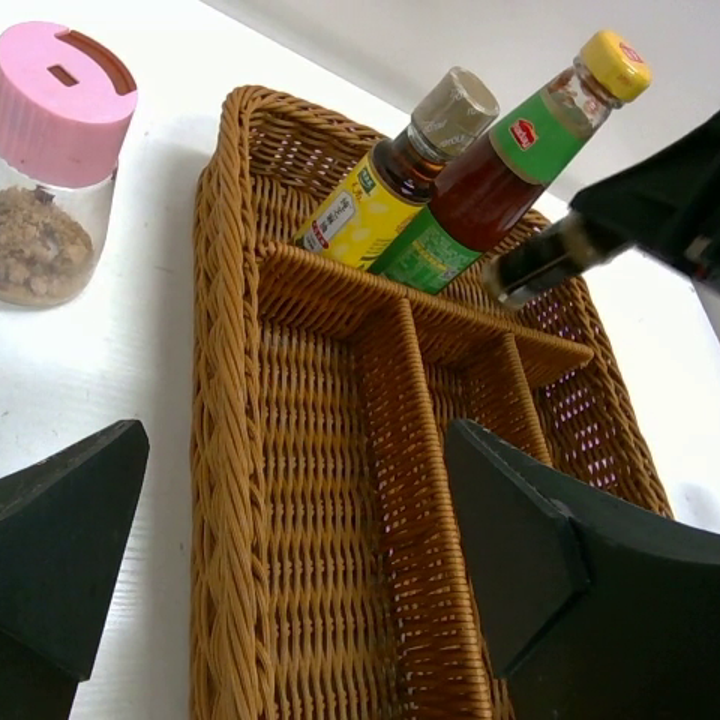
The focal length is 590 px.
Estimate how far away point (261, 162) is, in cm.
36.8
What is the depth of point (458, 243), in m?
0.317
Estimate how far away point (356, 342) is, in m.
0.344
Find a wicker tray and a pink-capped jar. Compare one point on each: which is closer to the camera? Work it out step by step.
Wicker tray: pixel (333, 611), depth ≈ 26.8 cm
Pink-capped jar: pixel (33, 195), depth ≈ 21.4 cm
Depths: 21.4 < 26.8
Closer to the camera: pink-capped jar
